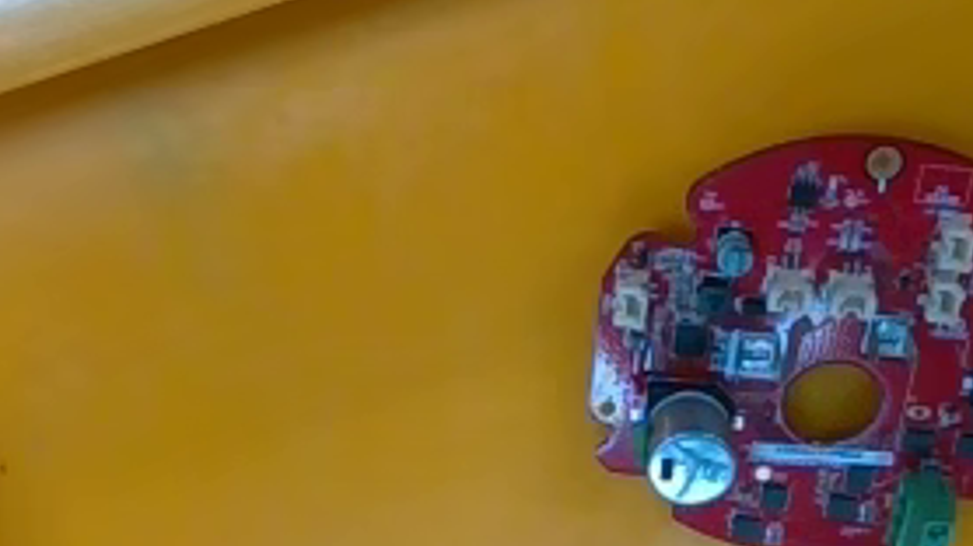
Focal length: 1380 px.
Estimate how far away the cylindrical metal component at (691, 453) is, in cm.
24.6
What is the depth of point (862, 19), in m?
0.244
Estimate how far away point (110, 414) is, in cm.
26.0
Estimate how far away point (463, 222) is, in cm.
25.1
